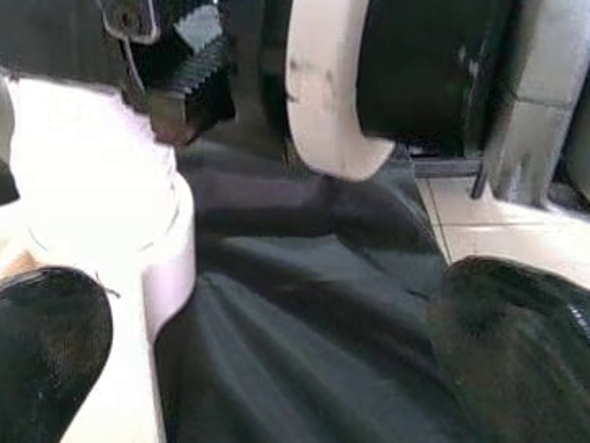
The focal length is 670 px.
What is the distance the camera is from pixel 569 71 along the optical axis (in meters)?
0.090

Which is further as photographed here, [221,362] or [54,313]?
[221,362]

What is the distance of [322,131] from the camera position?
0.110 meters

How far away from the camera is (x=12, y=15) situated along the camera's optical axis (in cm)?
12.6

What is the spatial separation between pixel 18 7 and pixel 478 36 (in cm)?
8.5

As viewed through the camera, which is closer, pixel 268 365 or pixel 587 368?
pixel 587 368

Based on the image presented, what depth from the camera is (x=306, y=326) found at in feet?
1.068

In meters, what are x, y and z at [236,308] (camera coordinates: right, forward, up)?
(-0.029, 0.326, -0.043)

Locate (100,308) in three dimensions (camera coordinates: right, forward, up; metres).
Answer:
(-0.028, 0.092, -0.012)

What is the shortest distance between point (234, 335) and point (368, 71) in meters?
0.229

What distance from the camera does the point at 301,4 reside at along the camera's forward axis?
3.91 inches

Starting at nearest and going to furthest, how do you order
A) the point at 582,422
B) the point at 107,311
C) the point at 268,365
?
the point at 582,422 < the point at 107,311 < the point at 268,365

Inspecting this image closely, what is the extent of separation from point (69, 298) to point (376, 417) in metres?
0.221

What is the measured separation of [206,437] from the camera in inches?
10.87

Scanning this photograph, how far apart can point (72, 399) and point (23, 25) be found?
0.259 feet

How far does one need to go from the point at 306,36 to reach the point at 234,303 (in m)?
0.239

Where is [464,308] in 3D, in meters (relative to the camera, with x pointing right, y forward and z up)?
(0.023, 0.093, -0.012)

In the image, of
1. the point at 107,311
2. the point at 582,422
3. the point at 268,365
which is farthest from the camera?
the point at 268,365

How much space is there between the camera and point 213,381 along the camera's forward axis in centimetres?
29.6

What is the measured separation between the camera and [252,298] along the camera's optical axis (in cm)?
33.0

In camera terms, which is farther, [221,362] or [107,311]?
[221,362]

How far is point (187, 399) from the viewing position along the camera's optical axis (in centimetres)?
29.2
